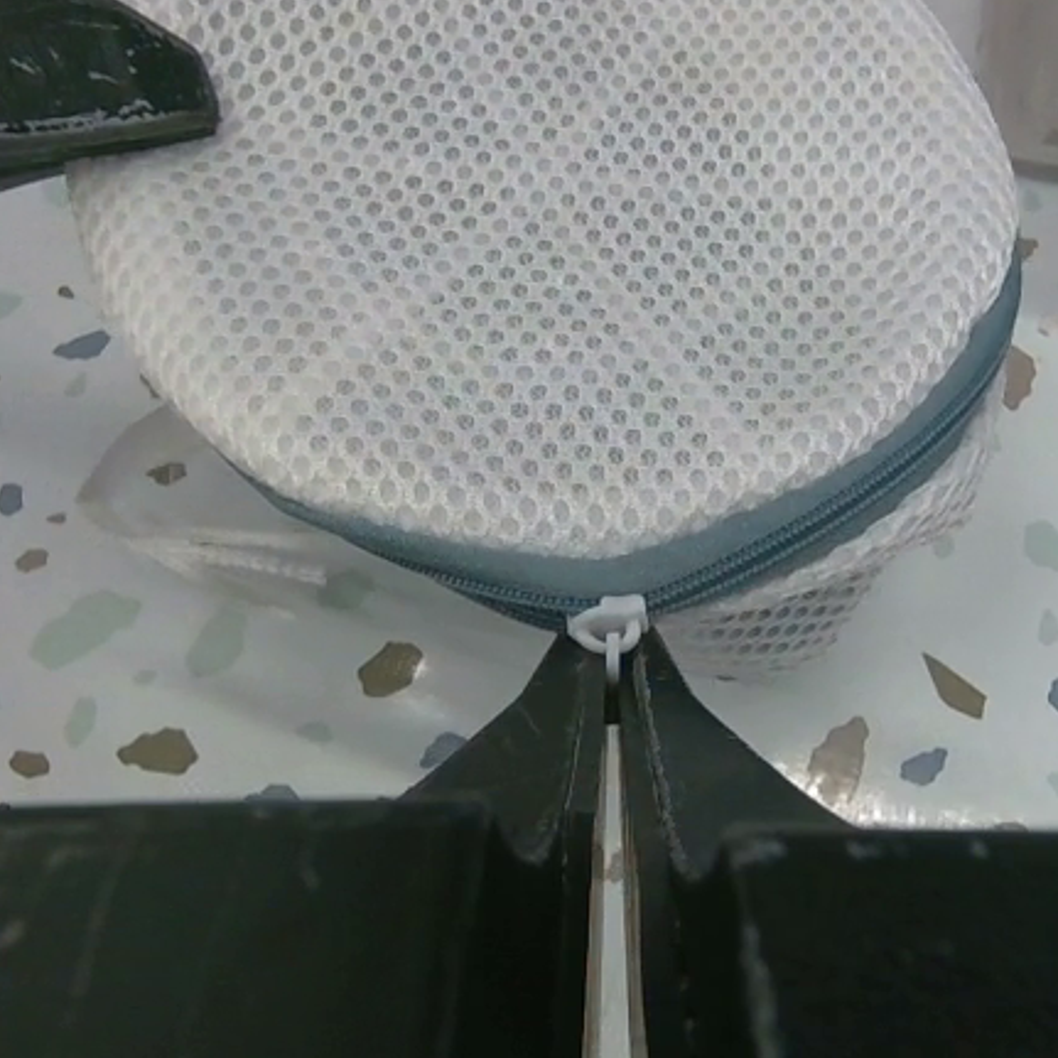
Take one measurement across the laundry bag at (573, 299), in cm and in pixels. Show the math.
Real size ≈ 14.3 cm
Edges: (101, 299), (1017, 299)
Size in the image = 1017 − 101 = 916 px
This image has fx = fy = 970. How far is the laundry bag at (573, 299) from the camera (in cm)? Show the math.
Depth = focal length × real size / size in the image = 970 × 14.3 / 916 = 15.1 cm
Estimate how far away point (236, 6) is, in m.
0.157
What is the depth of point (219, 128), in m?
0.155
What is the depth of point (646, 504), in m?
0.140
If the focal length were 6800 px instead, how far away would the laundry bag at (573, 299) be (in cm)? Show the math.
Depth = focal length × real size / size in the image = 6800 × 14.3 / 916 = 106.2 cm
